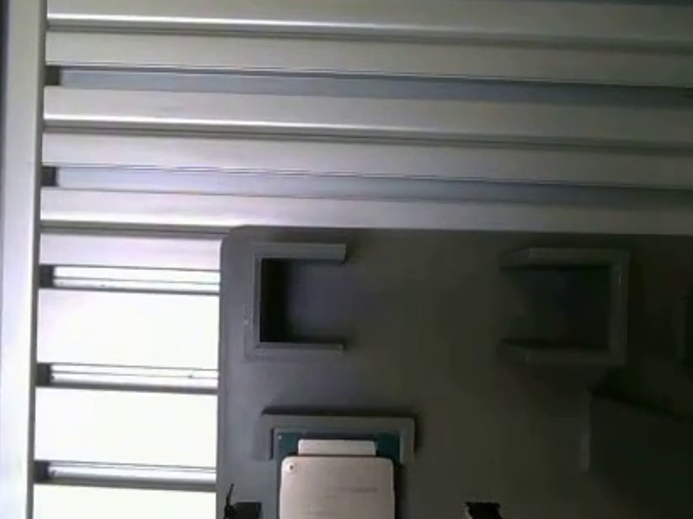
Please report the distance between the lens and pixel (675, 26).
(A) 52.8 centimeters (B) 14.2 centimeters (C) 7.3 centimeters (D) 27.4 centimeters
D
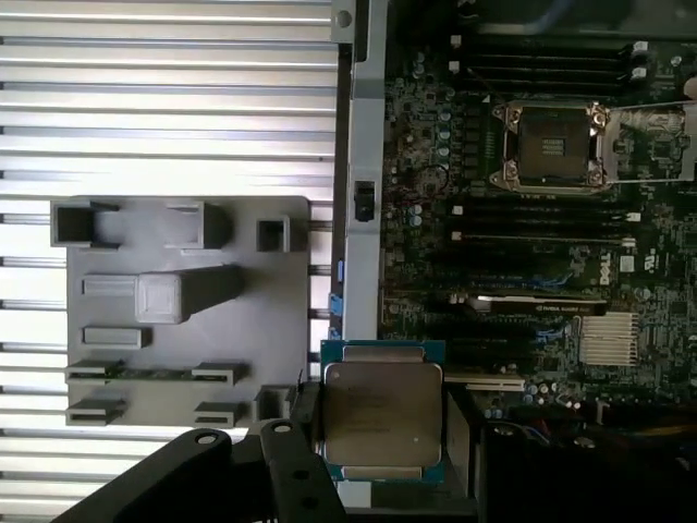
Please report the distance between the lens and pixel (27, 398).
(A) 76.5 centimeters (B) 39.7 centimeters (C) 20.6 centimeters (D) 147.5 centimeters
B
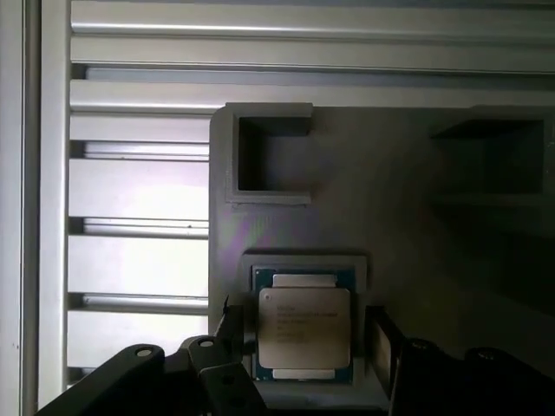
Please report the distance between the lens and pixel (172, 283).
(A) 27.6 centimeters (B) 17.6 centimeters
B
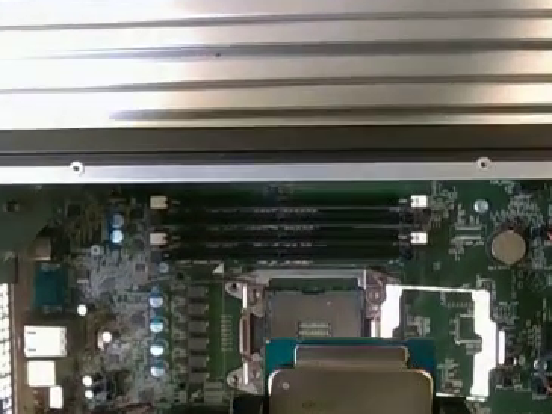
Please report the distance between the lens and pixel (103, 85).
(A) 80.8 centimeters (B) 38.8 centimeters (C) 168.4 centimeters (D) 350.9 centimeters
B
